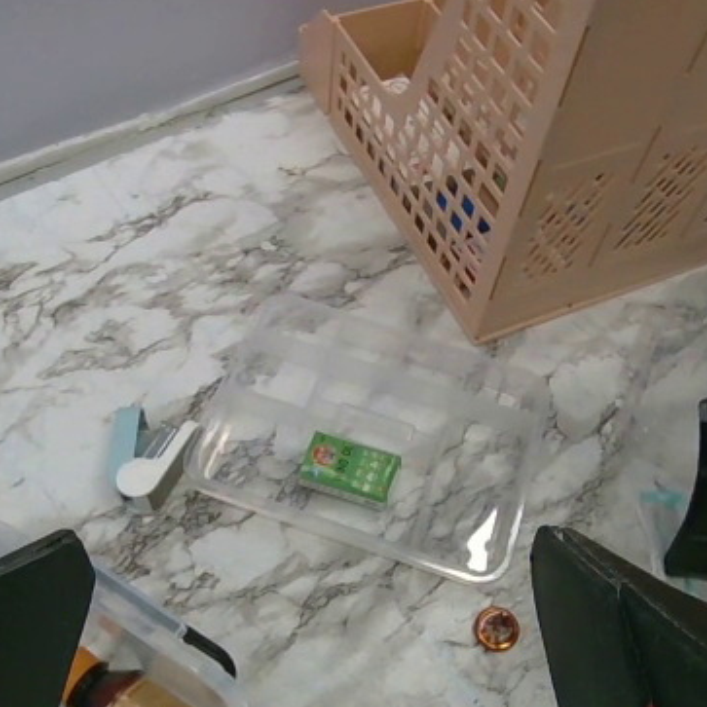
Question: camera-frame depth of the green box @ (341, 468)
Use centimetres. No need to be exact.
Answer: about 47 cm

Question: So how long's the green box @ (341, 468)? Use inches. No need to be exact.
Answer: about 2 in

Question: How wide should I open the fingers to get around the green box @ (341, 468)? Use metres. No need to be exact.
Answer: about 0.03 m

